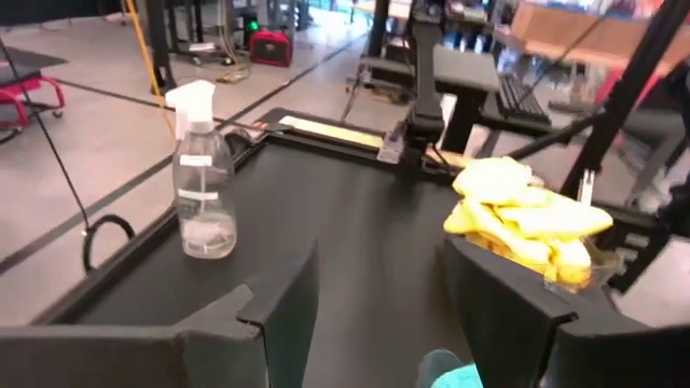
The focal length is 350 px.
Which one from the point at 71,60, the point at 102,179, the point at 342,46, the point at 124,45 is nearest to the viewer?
the point at 102,179

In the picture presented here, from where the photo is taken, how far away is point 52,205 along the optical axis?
170.8 cm

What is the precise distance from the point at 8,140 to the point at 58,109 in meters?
0.439

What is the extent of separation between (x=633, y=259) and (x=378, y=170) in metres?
0.618

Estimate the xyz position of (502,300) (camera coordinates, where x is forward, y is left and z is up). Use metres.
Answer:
(0.073, -0.032, -0.021)

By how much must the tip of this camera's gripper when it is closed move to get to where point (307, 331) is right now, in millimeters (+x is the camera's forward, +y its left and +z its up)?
(-17, 21, -16)

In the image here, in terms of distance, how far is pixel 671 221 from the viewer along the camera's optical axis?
2.493 feet

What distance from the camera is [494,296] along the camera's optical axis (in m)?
0.076

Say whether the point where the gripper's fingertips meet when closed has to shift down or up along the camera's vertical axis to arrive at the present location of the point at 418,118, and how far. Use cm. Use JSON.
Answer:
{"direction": "up", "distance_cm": 19.3}

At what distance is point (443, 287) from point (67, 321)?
49.8cm

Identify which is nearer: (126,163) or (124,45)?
(126,163)

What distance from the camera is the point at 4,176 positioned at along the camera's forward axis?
72.57 inches

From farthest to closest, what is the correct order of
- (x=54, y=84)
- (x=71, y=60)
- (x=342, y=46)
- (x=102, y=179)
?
(x=342, y=46), (x=71, y=60), (x=54, y=84), (x=102, y=179)

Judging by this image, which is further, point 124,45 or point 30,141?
point 124,45

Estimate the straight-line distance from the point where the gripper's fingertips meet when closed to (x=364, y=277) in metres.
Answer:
0.440

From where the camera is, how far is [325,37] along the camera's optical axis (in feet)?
17.801

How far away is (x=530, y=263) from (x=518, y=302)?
45.2cm

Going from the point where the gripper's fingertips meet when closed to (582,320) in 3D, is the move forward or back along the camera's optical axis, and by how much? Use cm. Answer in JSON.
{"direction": "back", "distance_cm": 5.1}

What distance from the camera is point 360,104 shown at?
3519 mm

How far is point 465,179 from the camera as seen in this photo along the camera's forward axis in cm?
57.3

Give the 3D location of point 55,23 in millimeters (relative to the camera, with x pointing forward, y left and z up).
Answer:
(4296, 3632, 2168)

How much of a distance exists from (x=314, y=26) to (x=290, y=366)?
20.430 feet

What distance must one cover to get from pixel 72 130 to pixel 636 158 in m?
4.312

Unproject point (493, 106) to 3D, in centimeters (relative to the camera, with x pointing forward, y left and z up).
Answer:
(115.5, -48.3, 30.4)

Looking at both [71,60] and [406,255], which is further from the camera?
[71,60]

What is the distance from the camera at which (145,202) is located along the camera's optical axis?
182.7 centimetres

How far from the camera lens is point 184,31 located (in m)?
4.091
